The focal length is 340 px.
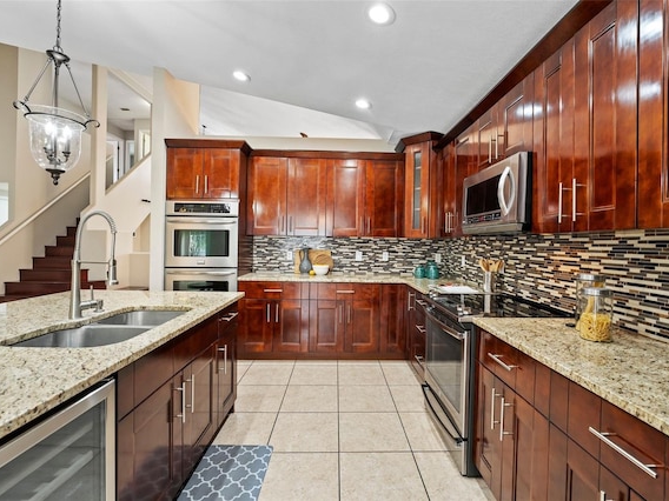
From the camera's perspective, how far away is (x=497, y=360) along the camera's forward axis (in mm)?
1588

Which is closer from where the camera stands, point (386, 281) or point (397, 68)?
point (397, 68)

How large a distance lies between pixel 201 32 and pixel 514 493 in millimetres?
3422

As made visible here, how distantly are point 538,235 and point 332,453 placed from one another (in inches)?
78.6

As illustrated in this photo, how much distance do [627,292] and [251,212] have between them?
3548 mm

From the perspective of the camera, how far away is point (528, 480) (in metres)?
1.30

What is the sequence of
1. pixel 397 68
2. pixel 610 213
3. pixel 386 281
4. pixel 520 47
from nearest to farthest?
pixel 610 213, pixel 520 47, pixel 397 68, pixel 386 281

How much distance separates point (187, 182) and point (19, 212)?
2.88 m

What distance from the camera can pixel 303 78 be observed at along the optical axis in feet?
9.62

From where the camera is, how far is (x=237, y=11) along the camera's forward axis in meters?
2.21

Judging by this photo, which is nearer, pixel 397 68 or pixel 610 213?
pixel 610 213

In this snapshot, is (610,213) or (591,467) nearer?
(591,467)

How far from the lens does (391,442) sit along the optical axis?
222 centimetres

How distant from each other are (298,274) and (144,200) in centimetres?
370

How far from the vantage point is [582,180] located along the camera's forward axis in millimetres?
1464

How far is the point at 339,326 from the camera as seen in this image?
148 inches

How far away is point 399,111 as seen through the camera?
3163 mm

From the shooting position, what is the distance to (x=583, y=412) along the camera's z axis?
1019 millimetres

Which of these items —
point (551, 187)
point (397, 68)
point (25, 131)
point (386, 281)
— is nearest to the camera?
point (551, 187)

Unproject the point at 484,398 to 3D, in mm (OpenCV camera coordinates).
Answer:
(790, 775, 1734)

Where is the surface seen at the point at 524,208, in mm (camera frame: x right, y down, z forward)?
(1078, -236, 1861)

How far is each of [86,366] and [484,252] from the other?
3018 millimetres

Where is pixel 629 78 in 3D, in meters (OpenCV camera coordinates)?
(1.09, -0.64, 1.20)
